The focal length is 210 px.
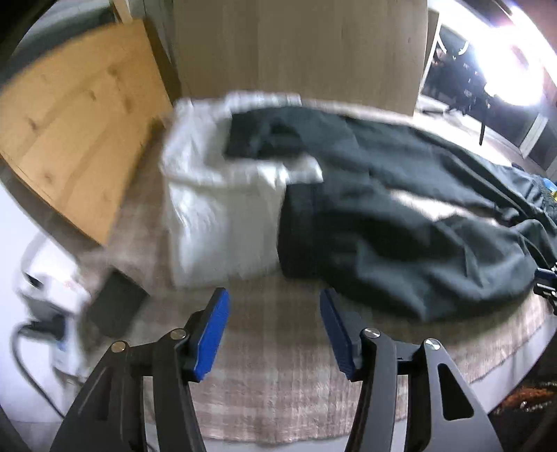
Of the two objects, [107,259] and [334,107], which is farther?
[334,107]

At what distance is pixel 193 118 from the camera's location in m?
0.293

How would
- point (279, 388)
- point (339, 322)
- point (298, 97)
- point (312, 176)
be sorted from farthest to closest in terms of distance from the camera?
point (298, 97)
point (312, 176)
point (279, 388)
point (339, 322)

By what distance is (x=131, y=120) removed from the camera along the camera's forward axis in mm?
274

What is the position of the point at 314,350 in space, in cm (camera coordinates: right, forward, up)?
(3.4, 17.3, -10.7)

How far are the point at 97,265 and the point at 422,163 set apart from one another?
51.3 cm

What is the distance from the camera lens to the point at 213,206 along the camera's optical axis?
0.729 ft

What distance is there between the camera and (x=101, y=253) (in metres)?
0.213

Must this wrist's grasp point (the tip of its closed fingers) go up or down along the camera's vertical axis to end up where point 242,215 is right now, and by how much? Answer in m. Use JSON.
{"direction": "up", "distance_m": 0.054}

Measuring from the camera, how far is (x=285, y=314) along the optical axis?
19.1cm

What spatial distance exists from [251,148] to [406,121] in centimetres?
39.1

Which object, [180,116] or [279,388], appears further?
[180,116]

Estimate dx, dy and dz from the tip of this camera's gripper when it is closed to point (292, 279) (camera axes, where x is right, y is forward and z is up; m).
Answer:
(0.015, 0.077, -0.010)

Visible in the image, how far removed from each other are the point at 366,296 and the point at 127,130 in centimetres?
42.7

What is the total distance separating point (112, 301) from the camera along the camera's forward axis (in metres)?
0.163

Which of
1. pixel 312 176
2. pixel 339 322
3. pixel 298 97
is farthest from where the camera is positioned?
pixel 298 97

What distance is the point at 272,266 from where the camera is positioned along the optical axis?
0.207 metres

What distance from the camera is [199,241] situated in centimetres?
20.6

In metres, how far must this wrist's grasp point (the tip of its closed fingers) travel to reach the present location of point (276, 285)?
0.075

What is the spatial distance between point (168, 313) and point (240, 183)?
15.8cm

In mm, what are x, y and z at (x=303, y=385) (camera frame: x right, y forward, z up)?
(24, 157, -136)

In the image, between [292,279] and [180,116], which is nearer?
[292,279]

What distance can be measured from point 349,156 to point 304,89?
0.679 ft

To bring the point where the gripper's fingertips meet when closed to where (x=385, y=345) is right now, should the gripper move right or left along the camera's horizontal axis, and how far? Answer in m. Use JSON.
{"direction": "right", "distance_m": 0.040}

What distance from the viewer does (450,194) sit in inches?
10.42

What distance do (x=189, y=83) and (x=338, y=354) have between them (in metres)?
0.468

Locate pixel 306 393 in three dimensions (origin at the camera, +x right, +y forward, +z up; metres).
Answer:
(0.027, 0.153, -0.144)
